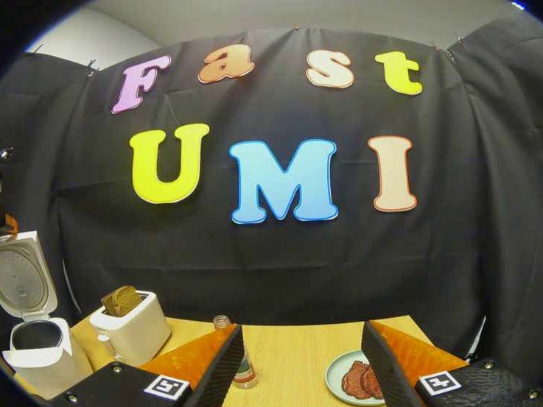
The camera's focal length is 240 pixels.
Prompt: What is the depth value of point (250, 372), in centimeters? A rough figure will do.
Response: 35 cm

Prompt: Based on this photo, what's the distance between point (216, 174) and point (255, 232), in centimeters? A rough figure will do.
Response: 24 cm

Prompt: If I'm looking through this camera, how far away is point (317, 241), in centimeters? A rough figure will do.
Response: 71 cm

Prompt: Now find how far point (317, 241) is from point (250, 372). Answer in centimeters. A rough figure will do.
Response: 47 cm

Prompt: distance from camera to point (216, 174), in centimeters? A rough figure will do.
Response: 74 cm

Prompt: What is the depth value of point (405, 68), in centimeters? A rough figure will do.
Response: 74 cm

Prompt: Checking: how far is point (434, 213) from my camera right now, in centimeters? A rough figure will do.
Response: 68 cm

